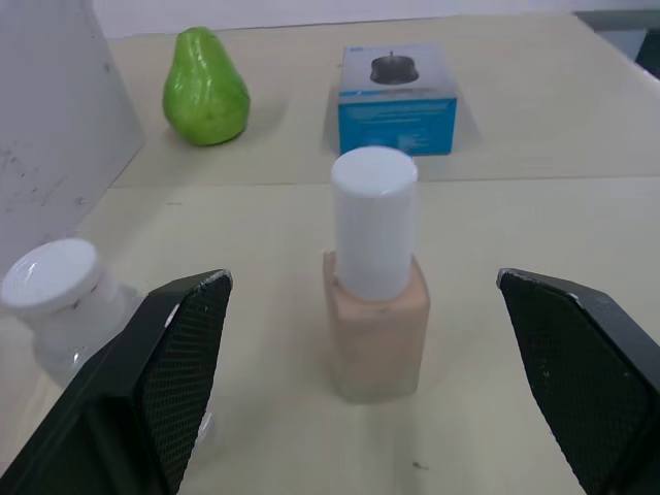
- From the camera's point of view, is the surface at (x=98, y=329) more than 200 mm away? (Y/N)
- N.
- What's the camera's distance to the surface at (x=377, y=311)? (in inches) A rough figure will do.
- Maybe 5 in.
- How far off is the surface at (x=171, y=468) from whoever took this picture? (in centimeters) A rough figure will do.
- 7 cm, roughly.
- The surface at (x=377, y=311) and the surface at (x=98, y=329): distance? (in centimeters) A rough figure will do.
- Around 8 cm, point to point.
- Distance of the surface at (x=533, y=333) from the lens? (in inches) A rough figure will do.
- Its depth is about 3 in.
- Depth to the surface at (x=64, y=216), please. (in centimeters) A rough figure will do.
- The surface at (x=64, y=216) sits about 26 cm away.
